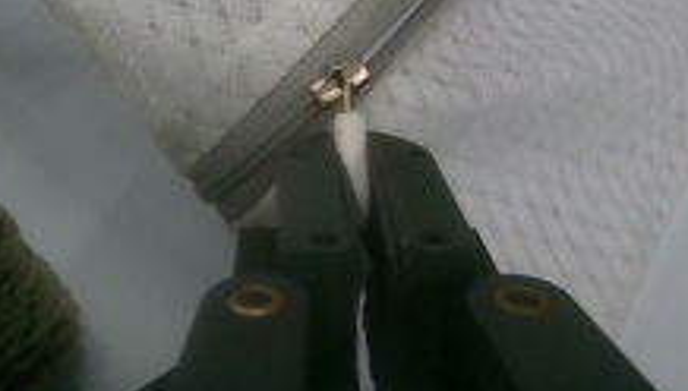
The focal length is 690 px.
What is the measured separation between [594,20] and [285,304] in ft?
0.454

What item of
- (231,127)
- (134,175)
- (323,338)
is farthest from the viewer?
(134,175)

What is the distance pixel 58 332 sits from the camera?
0.388 ft

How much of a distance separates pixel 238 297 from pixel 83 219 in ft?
0.308

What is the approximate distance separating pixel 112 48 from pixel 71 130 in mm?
54

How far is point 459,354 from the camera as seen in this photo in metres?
0.075

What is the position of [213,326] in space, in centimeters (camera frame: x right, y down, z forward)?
(-1.3, 1.3, 6.9)

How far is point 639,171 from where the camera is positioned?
0.173 metres

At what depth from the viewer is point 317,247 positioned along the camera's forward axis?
0.264 ft

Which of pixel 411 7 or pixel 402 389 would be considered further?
pixel 411 7

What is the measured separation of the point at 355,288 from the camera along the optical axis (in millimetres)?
81

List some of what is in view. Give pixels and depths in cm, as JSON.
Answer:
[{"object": "brass slider", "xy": [336, 80], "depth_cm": 12.6}]

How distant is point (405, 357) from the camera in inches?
3.13

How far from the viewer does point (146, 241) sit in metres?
0.155

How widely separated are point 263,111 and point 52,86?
0.079 meters

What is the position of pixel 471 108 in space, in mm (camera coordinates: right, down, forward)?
(27, -19, 150)

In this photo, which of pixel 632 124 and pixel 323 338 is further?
pixel 632 124

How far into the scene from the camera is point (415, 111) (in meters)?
0.139
